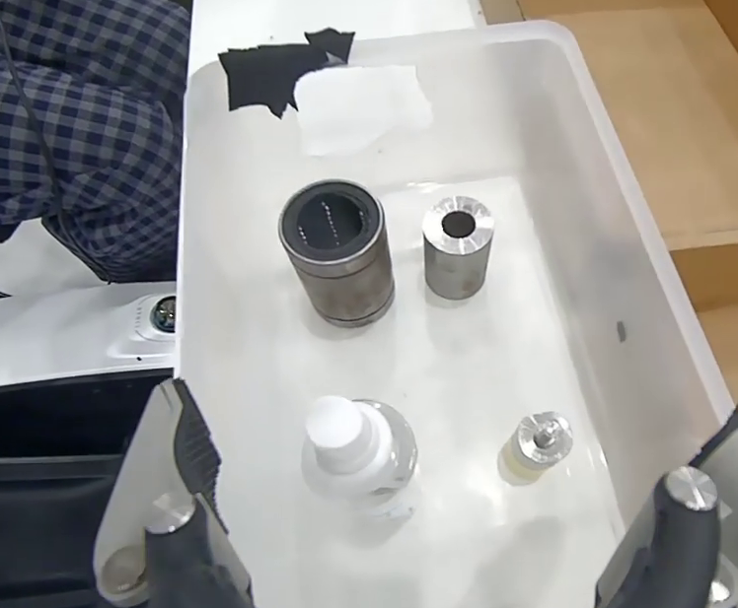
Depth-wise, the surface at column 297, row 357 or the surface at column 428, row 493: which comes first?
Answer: The surface at column 428, row 493
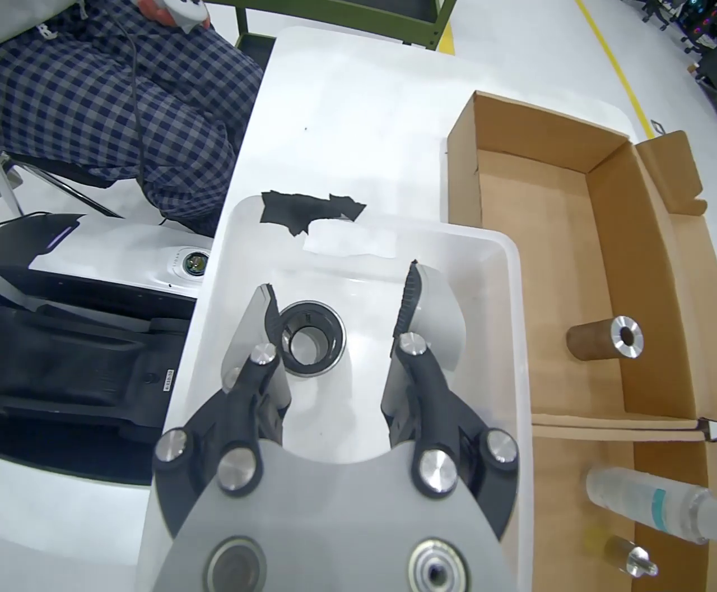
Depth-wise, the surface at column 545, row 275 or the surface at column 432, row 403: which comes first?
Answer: The surface at column 432, row 403
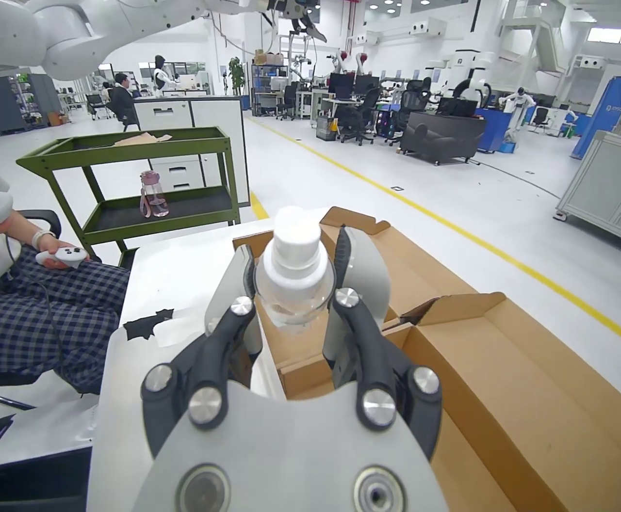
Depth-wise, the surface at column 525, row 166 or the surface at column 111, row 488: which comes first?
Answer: The surface at column 111, row 488
